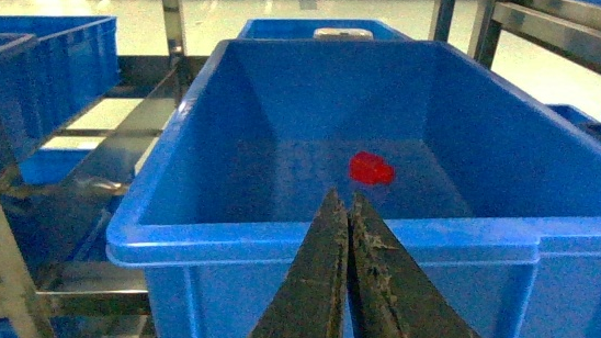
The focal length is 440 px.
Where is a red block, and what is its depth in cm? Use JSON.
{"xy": [371, 169], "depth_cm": 60.8}
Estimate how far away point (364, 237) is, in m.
0.081
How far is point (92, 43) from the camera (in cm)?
95.4
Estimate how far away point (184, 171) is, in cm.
35.5
